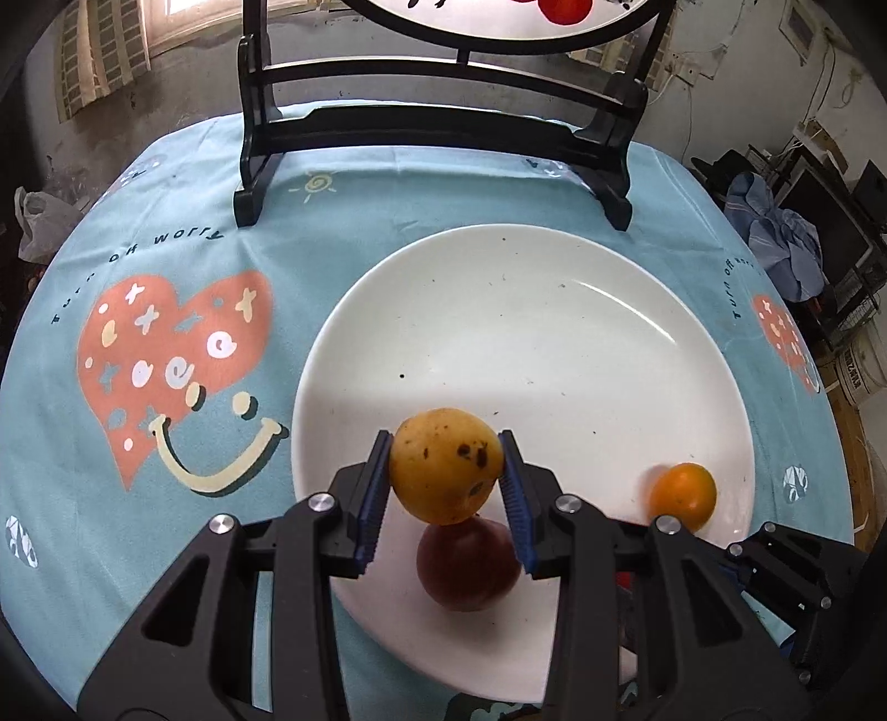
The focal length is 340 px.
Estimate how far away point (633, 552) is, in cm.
6.3
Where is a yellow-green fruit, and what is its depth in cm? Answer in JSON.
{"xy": [444, 461], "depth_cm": 9.6}
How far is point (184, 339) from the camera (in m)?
0.157
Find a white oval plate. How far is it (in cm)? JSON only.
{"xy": [531, 329], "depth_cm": 19.7}
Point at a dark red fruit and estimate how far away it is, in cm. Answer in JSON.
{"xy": [466, 564], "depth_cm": 9.5}
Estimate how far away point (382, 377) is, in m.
0.163
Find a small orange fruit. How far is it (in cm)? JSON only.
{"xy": [685, 491], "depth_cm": 12.2}
